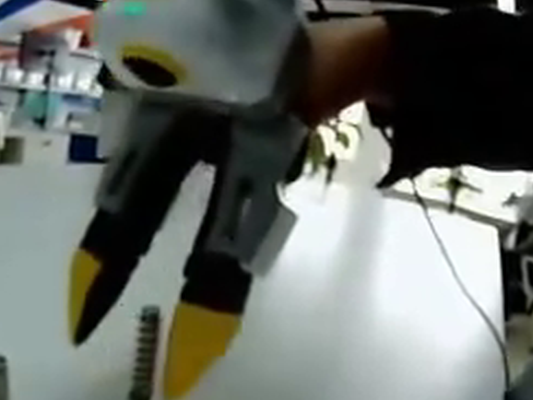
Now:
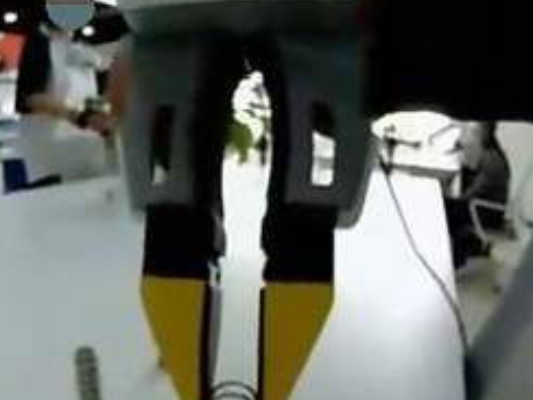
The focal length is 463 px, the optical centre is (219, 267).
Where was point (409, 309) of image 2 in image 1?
[456, 342]
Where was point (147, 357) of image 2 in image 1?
hidden
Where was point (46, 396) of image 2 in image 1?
[95, 353]
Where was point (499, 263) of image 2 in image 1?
out of view
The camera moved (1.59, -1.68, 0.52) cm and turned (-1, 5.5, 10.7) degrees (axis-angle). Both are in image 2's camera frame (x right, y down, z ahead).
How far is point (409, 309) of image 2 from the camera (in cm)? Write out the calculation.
In image 1: (456, 342)
Lens distortion: too large to triangulate
Estimated depth ≈ 44.5 cm
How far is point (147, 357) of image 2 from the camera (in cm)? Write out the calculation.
In image 1: hidden, so can't triangulate
Estimated depth ≈ 35.3 cm
